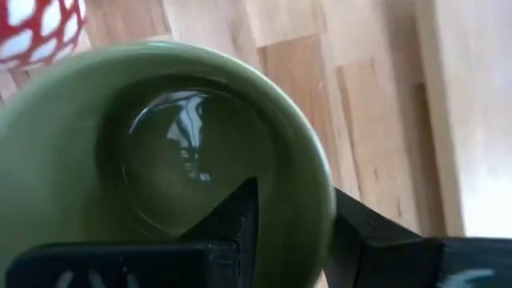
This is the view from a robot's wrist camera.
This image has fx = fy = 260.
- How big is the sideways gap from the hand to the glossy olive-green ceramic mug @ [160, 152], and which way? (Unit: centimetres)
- I'd say 6.4 centimeters left.
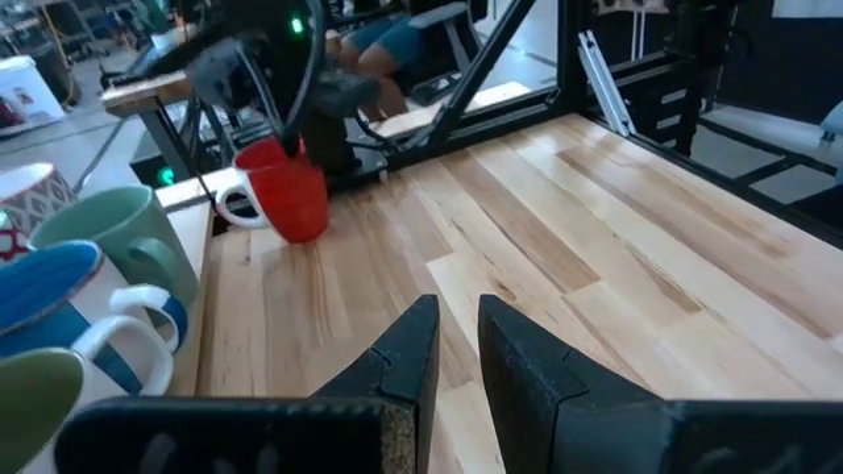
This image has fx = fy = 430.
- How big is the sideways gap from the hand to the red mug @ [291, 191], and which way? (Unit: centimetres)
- I'd say 15.3 centimeters left.
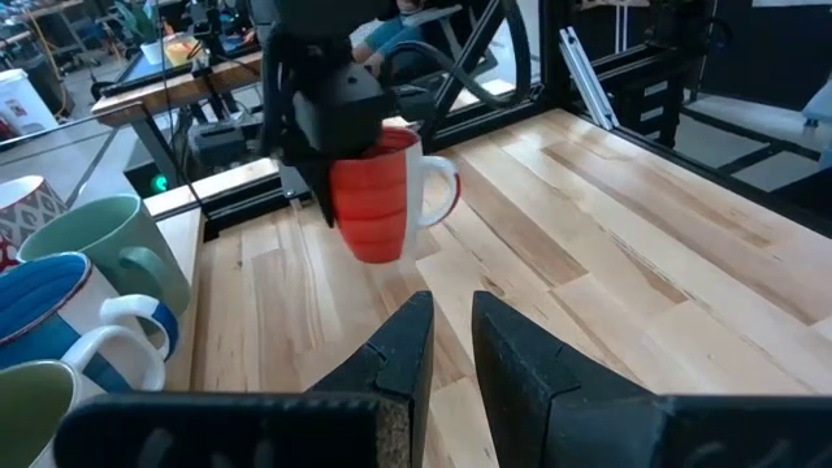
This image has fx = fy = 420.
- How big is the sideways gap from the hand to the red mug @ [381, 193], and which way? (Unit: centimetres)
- I'd say 3.9 centimeters left.
